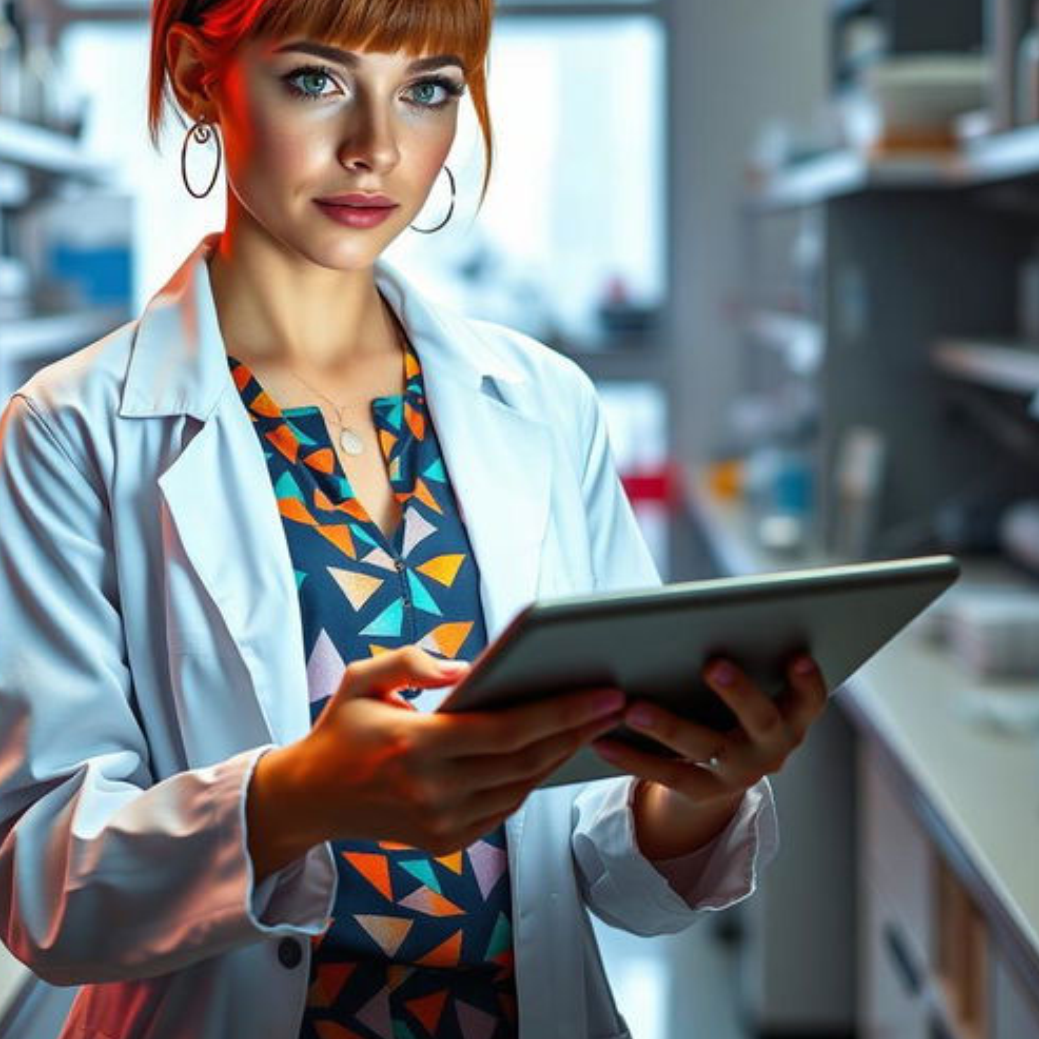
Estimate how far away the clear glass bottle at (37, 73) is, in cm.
386.3
